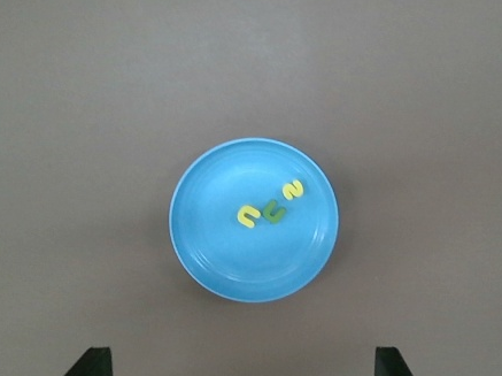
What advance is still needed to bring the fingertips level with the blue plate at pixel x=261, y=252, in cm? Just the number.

38.0

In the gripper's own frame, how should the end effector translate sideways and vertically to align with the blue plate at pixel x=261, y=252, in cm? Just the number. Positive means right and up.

[-0.5, -5.0]

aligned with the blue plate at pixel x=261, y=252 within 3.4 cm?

no

